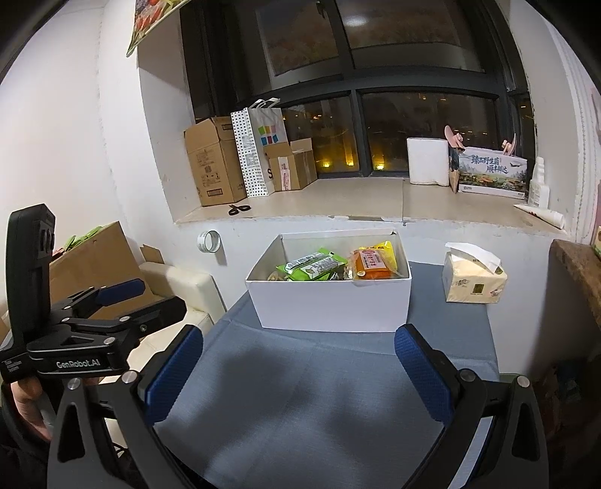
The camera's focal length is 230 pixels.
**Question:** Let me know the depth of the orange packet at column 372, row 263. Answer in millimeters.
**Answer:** about 381 mm

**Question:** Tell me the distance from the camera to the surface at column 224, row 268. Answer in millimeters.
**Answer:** about 911 mm

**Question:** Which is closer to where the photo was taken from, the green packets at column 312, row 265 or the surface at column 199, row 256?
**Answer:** the green packets at column 312, row 265

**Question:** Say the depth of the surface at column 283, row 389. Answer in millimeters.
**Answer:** about 328 mm

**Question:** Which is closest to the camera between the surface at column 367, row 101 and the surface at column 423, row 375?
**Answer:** the surface at column 423, row 375

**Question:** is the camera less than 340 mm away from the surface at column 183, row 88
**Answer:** no

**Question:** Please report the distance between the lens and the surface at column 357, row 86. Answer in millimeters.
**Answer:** about 781 mm

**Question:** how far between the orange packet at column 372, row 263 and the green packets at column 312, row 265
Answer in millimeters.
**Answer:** about 134 mm

